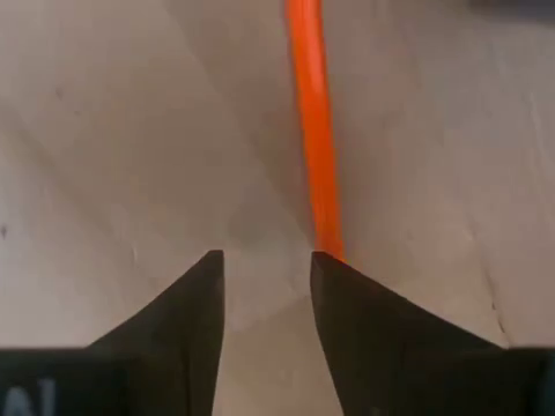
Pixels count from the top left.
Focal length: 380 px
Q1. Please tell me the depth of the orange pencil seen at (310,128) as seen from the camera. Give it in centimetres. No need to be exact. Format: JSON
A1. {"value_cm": 10}

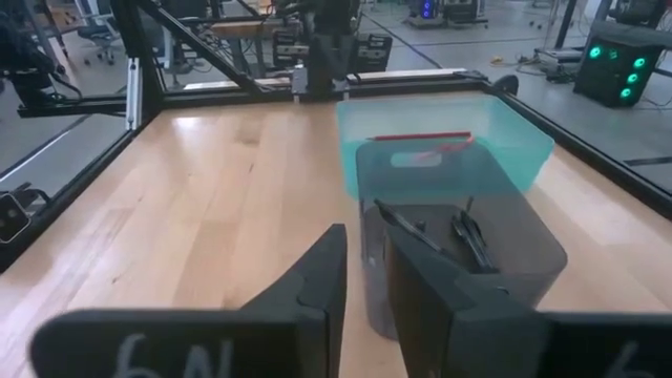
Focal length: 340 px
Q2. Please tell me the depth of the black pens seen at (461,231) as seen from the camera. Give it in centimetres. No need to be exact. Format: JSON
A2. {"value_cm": 36}

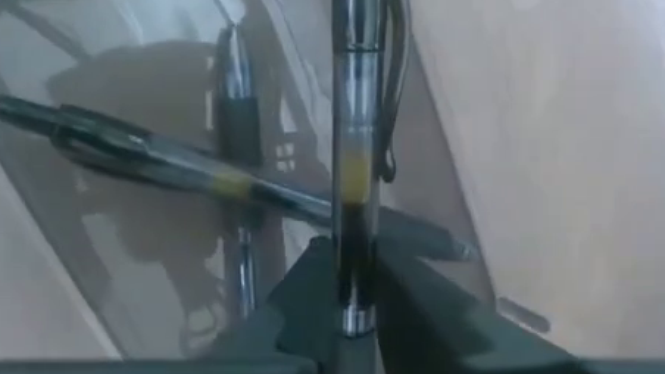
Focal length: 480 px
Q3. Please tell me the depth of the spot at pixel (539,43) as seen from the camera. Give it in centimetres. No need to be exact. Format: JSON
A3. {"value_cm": 16}

